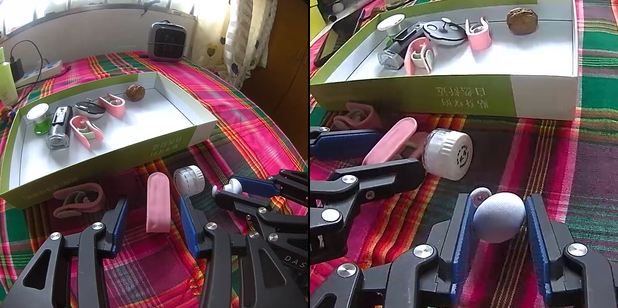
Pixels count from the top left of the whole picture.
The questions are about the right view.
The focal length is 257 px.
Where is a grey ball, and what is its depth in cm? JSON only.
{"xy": [499, 217], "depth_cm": 10.7}
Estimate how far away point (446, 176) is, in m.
0.14
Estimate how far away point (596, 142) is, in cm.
14.6
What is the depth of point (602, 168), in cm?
13.4
